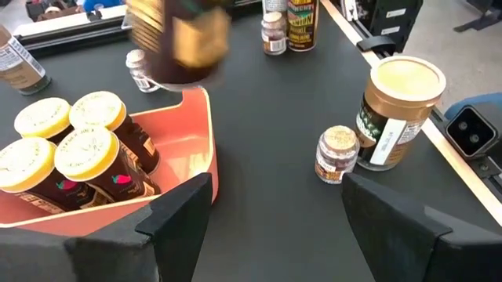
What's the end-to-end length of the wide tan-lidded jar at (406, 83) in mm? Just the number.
119
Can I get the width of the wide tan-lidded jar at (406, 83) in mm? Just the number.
55
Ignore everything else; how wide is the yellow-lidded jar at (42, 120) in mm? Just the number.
49
